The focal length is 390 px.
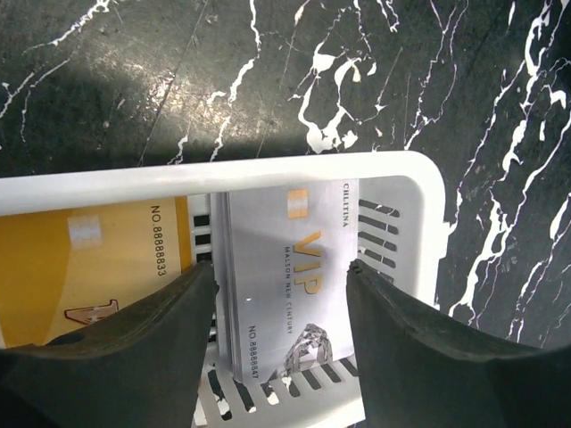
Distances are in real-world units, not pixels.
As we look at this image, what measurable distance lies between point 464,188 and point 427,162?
8.2 centimetres

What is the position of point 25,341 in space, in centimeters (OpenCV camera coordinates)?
(-8.2, 4.0, 12.1)

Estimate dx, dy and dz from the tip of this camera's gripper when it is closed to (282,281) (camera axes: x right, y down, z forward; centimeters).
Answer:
(0.1, 0.6, 0.4)

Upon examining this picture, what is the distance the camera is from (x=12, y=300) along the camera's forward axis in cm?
11.3

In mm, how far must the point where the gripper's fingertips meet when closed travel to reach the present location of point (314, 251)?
17

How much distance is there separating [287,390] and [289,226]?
6.9cm

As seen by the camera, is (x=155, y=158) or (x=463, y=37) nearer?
(x=155, y=158)

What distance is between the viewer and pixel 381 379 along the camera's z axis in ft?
0.32

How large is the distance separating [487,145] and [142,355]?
198 millimetres

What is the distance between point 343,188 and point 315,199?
0.01 metres

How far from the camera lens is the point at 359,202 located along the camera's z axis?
162mm

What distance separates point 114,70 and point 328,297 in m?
0.12

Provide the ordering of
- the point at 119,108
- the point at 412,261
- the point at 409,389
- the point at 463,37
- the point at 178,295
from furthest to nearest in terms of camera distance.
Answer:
the point at 463,37, the point at 412,261, the point at 119,108, the point at 178,295, the point at 409,389

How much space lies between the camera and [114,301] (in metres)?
0.13

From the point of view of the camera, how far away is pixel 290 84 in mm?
152

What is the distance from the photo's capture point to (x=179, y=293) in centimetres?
10.6

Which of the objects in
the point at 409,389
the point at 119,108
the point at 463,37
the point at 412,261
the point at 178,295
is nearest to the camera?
the point at 409,389

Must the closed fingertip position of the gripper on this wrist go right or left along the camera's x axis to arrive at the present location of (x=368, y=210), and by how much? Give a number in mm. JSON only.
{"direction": "right", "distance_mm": 37}

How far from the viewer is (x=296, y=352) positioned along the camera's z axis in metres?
0.17

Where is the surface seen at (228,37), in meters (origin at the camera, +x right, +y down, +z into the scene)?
(-0.020, -0.063, 0.138)

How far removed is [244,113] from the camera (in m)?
0.15

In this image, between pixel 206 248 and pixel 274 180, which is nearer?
pixel 274 180

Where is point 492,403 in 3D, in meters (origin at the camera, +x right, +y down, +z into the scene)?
(0.028, 0.025, 0.051)

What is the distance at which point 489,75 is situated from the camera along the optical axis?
19.3 cm

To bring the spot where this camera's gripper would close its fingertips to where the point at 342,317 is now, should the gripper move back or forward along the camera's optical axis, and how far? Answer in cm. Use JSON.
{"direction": "forward", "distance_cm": 2.2}

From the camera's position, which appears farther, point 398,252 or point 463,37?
point 463,37

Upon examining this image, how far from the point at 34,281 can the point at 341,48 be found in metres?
0.14
